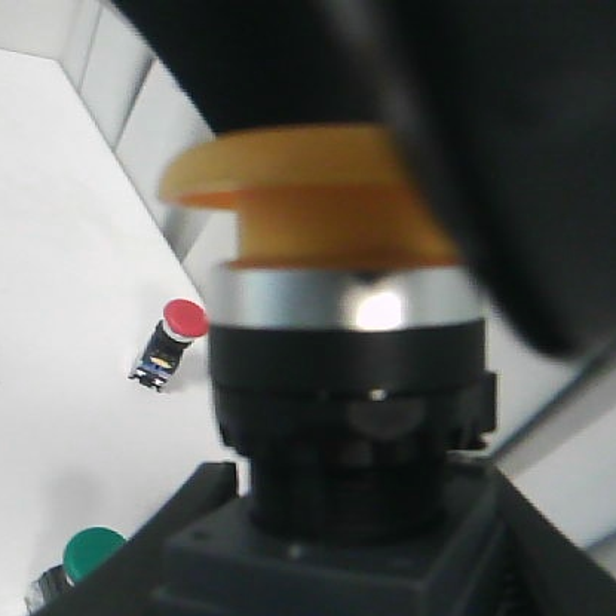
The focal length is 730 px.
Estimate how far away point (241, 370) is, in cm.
7.9
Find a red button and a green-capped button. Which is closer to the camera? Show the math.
Red button: pixel (186, 318), depth ≈ 58.2 cm
Green-capped button: pixel (92, 545), depth ≈ 41.4 cm
Compare the depths: 41.4 < 58.2
Answer: green-capped button
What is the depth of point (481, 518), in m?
0.09
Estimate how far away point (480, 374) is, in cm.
8.3
